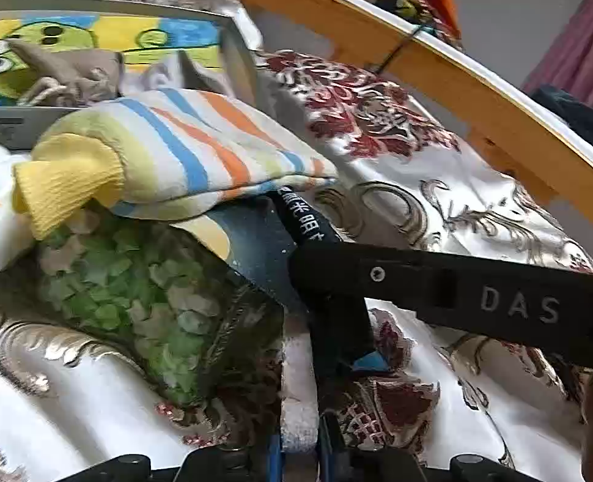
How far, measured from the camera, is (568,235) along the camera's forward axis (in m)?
0.453

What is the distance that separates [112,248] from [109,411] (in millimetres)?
69

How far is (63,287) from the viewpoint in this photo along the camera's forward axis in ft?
0.627

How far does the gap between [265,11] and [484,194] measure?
1.305 feet

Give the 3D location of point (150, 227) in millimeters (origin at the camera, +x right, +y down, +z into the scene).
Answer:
(-61, -7, 185)

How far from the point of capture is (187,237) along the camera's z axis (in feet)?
0.587

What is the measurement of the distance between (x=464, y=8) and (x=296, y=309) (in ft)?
10.073

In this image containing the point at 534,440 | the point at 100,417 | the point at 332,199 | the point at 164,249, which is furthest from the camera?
the point at 332,199

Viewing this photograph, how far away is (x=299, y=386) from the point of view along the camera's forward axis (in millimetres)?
136

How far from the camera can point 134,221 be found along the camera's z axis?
0.608 feet

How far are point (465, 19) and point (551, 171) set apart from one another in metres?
2.674

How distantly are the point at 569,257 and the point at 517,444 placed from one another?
223 millimetres

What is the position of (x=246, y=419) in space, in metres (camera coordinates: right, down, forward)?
(-0.024, 0.082, 0.199)

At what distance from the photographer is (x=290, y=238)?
195 millimetres

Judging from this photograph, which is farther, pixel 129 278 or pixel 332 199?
pixel 332 199

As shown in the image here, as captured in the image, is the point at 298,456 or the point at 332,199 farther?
the point at 332,199

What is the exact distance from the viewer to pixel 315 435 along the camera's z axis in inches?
4.65

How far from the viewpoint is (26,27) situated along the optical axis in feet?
1.287

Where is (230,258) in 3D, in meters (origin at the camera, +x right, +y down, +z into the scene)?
(-0.024, 0.006, 0.170)

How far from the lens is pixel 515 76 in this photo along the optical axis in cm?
255.6

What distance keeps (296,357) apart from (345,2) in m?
0.519

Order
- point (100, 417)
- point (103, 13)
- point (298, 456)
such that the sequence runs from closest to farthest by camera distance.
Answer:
point (298, 456) < point (100, 417) < point (103, 13)

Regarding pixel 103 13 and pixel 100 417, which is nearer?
pixel 100 417
